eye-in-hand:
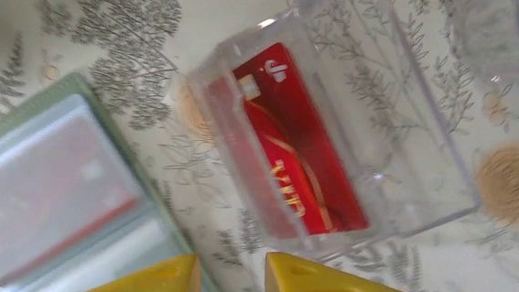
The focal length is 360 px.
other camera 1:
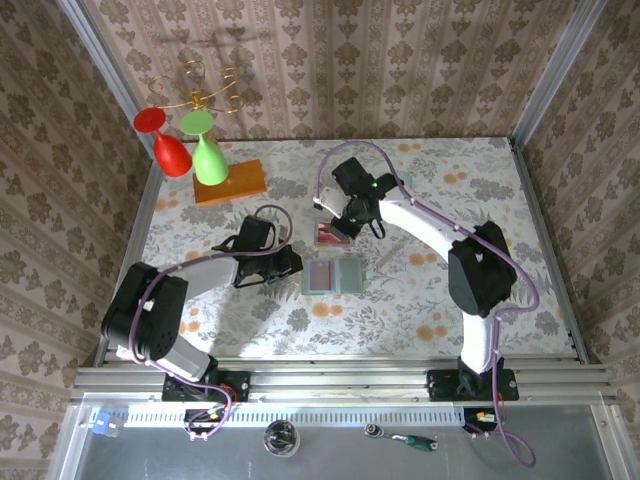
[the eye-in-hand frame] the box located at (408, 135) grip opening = 11.8 centimeters.
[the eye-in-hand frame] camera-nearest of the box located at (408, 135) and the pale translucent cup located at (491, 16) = The pale translucent cup.
